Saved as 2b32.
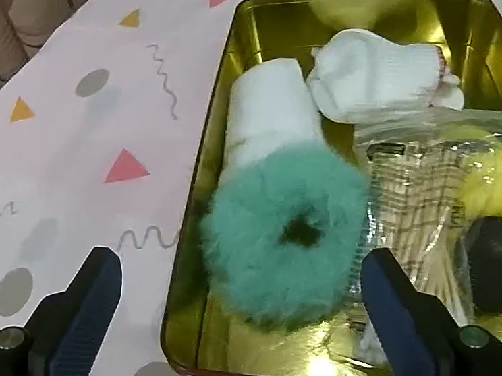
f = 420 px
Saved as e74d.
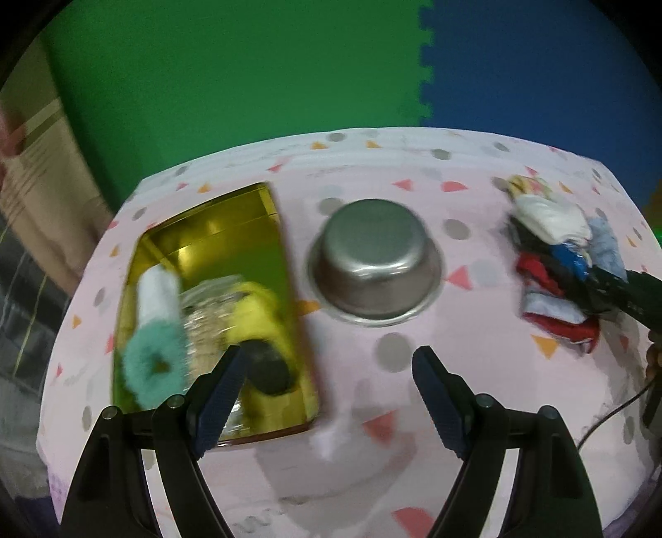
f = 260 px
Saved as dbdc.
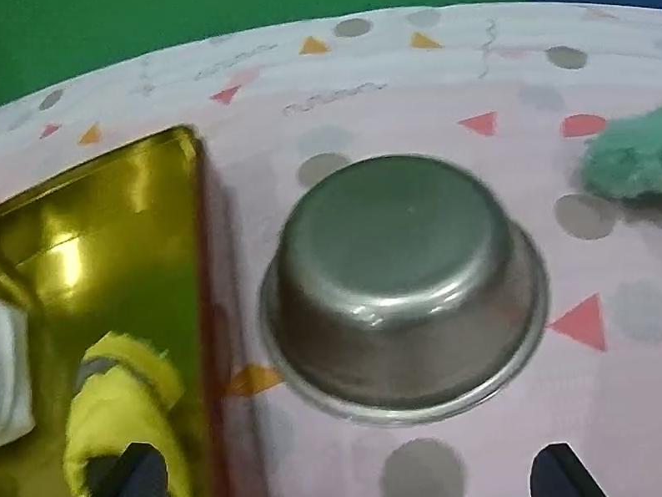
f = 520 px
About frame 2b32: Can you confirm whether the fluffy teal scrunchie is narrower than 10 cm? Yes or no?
yes

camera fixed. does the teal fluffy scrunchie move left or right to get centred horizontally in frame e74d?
right

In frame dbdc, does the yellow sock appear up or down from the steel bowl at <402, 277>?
down

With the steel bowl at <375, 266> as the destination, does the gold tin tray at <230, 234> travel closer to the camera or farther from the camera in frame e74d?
closer

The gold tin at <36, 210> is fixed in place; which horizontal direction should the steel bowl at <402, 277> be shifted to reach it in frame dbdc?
left

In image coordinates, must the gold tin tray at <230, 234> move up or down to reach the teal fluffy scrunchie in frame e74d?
down

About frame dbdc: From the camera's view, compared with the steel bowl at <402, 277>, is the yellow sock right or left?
left

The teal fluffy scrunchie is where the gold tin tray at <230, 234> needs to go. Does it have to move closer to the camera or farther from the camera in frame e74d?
closer

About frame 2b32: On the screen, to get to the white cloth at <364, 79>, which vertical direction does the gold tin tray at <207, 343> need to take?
up

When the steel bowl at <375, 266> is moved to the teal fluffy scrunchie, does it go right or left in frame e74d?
left

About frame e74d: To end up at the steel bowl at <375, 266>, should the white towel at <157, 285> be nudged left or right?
right

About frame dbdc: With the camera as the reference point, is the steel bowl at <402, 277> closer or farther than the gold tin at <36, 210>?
closer

